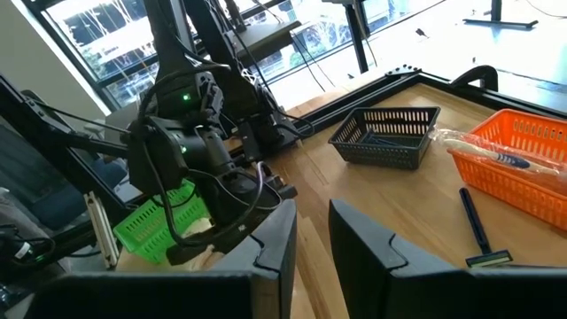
Input: which one closer to camera, the surface at 419,36 or the surface at 115,147?
Output: Of the surface at 419,36 and the surface at 115,147, the lower depth value goes to the surface at 115,147.
Input: Checking: how far is the surface at 12,89 from my camera right now?
Output: The distance between the lens and the surface at 12,89 is 461 millimeters.
Input: I need to know which is nearer the camera, the surface at 404,32 or the surface at 270,115.
Output: Comparing the surface at 404,32 with the surface at 270,115, the nearer to the camera is the surface at 270,115.
Input: In this picture, how far from the camera is the surface at 396,135?
Output: Looking through the camera, the surface at 396,135 is about 516 millimeters away.
Input: Guess how far the surface at 137,54 is from the lens.
Output: From where the picture was taken, the surface at 137,54 is about 3168 millimeters away.
